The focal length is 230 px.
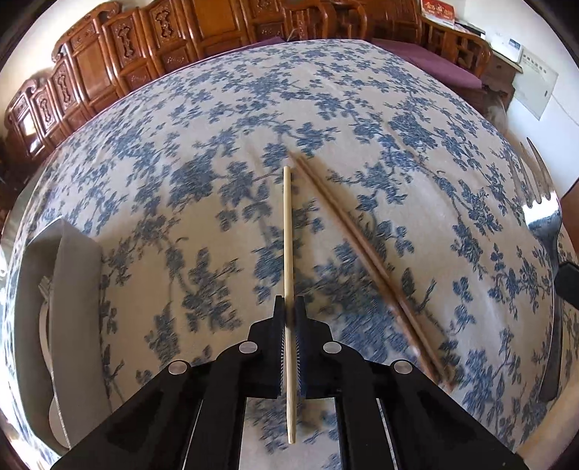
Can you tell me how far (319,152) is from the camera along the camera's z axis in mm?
192

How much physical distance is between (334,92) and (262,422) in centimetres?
34.0

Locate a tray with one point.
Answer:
[39,291]

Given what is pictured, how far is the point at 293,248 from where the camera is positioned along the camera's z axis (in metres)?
0.149

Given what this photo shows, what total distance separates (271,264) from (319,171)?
0.285 ft

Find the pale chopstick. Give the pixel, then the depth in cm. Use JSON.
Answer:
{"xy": [288, 254], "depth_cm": 14.3}

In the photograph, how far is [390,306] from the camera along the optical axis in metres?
0.123

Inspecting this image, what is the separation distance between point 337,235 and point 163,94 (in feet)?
1.462

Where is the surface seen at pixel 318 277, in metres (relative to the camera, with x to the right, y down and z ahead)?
(0.018, 0.026, 0.138)

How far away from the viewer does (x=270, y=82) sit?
0.927 feet

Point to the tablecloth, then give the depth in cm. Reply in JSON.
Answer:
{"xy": [179, 143], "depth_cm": 22.8}

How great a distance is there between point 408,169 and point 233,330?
18.7 centimetres

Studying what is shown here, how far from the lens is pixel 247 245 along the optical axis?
0.153 meters

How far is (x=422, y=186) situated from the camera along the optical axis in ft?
0.540

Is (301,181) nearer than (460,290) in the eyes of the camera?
No

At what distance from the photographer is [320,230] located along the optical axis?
15.3cm

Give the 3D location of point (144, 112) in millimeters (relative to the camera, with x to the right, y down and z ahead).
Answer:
(-263, -228, 309)

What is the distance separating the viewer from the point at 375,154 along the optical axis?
187mm

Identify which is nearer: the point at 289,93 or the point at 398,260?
the point at 398,260

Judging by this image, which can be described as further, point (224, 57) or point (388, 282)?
point (224, 57)
